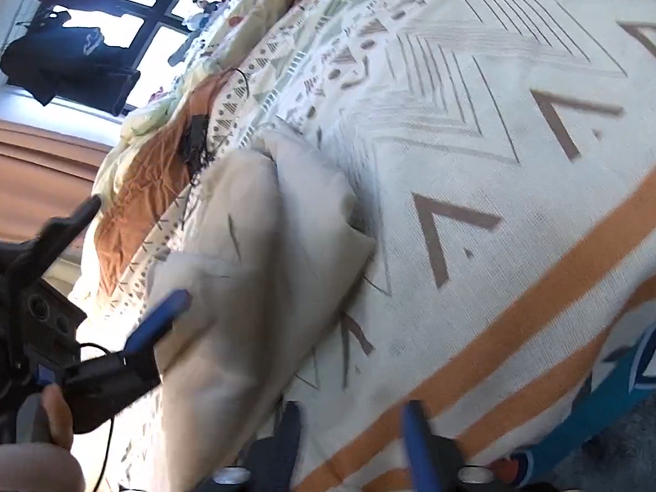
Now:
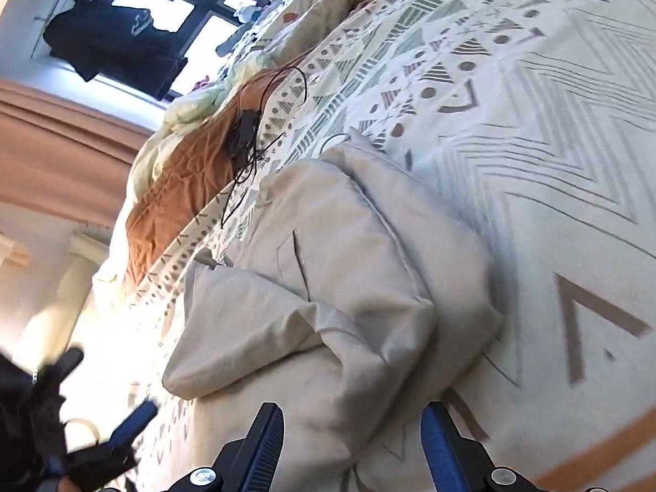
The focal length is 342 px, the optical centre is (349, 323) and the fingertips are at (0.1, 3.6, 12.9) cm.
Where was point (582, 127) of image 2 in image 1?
[444, 70]
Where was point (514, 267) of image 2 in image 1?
[379, 197]
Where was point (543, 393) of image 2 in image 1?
[413, 299]
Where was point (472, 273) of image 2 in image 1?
[333, 205]
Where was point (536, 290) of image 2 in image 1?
[397, 210]
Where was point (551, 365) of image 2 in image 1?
[418, 272]
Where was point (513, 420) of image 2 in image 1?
[391, 328]
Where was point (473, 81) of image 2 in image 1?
[368, 56]
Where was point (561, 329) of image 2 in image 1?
[422, 239]
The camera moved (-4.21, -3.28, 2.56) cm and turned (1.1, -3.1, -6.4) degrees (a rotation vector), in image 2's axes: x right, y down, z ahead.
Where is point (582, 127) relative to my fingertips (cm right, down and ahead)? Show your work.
Same point in image 1: (444, 70)
Lens distortion: too large to triangulate
Estimated depth ≈ 12.3 cm
Right of the camera ≈ 11.9 cm
Down from the camera ≈ -10.0 cm
Offset = (right, down, depth) - fingertips = (11.9, -10.0, 12.3) - (0.1, 3.6, 12.9) = (11.8, -13.6, -0.6) cm
Would closing now pinch that exact spot? no
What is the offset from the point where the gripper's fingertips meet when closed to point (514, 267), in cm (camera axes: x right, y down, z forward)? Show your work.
Same point in image 1: (379, 197)
Lens distortion: too large to triangulate
Estimated depth ≈ 14.2 cm
Right of the camera ≈ 7.5 cm
Down from the camera ≈ -2.5 cm
Offset = (right, down, depth) - fingertips = (7.5, -2.5, 14.2) - (0.1, 3.6, 12.9) = (7.4, -6.1, 1.3) cm
Would closing now pinch that exact spot? no
